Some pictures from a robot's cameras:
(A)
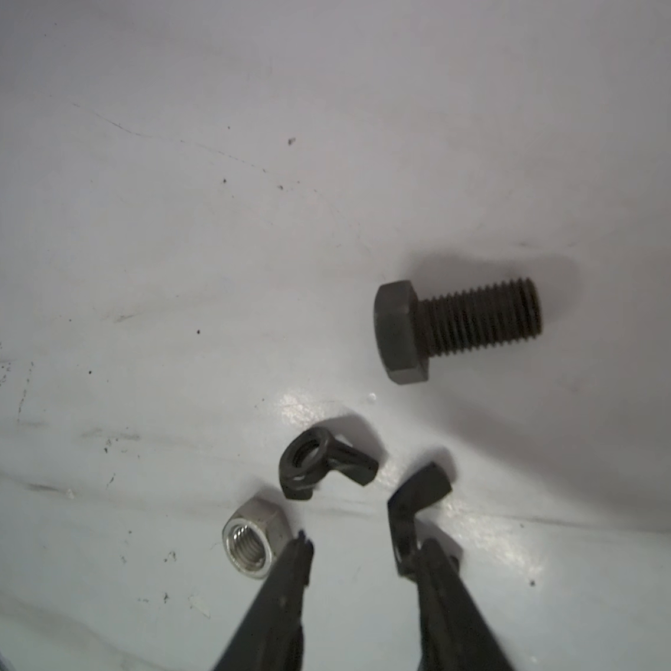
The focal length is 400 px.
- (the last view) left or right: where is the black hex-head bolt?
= right
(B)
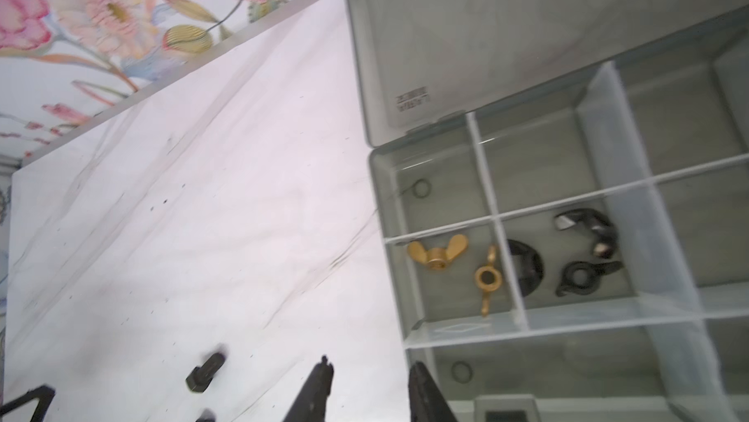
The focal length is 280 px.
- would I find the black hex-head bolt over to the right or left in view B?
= left
